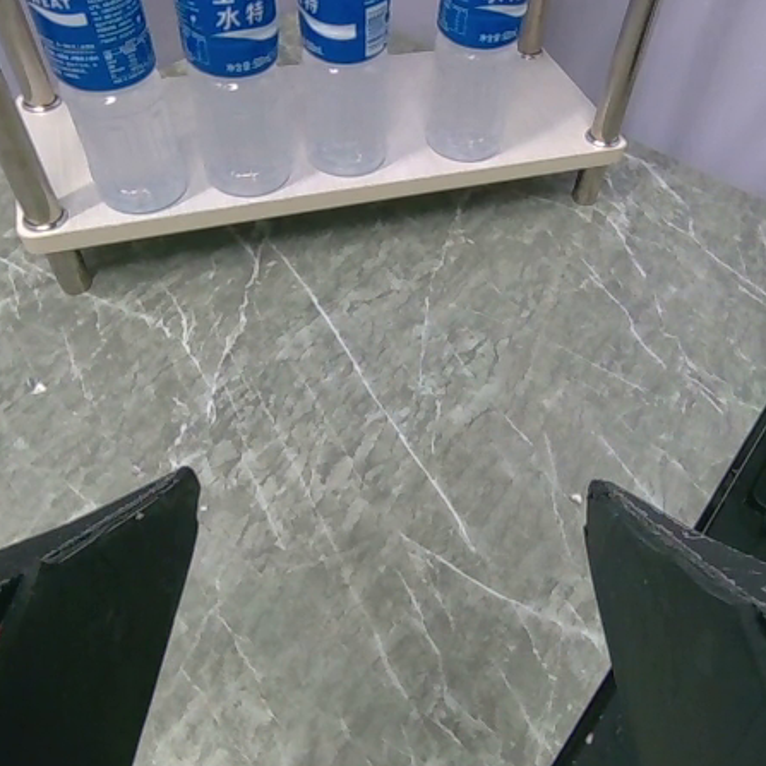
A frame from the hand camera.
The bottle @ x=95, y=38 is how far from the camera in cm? 39 cm
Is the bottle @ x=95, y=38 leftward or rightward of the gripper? Left
